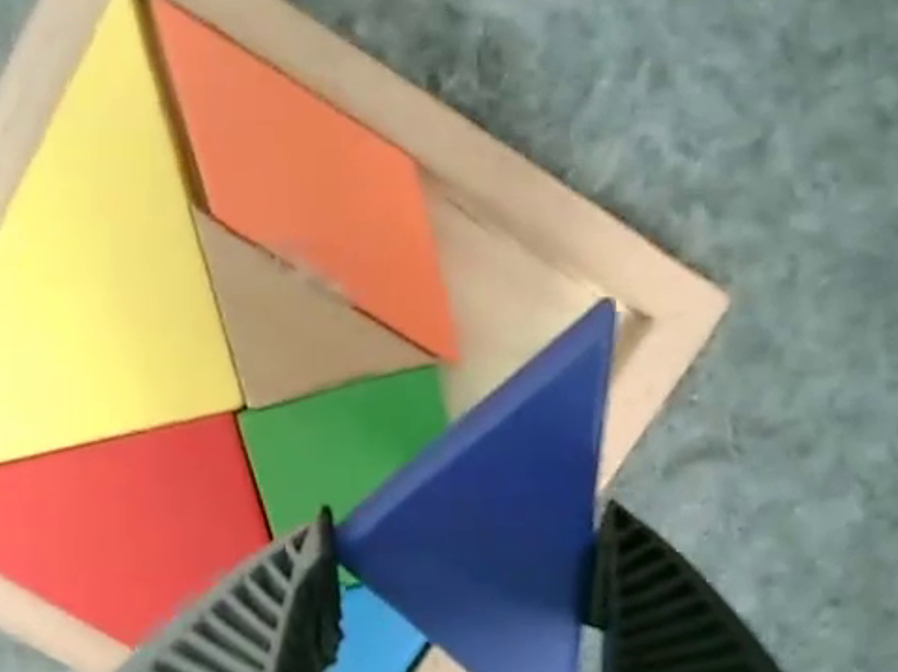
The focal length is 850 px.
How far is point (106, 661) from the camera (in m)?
0.153
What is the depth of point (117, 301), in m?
0.133
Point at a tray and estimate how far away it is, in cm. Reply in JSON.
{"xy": [665, 297], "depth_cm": 13.5}
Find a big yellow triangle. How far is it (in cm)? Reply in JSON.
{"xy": [81, 301], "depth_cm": 13.4}
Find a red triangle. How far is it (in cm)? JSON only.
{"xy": [89, 530], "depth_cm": 14.7}
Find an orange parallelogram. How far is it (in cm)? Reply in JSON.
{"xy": [314, 169], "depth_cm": 12.6}
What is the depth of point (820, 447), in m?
0.143
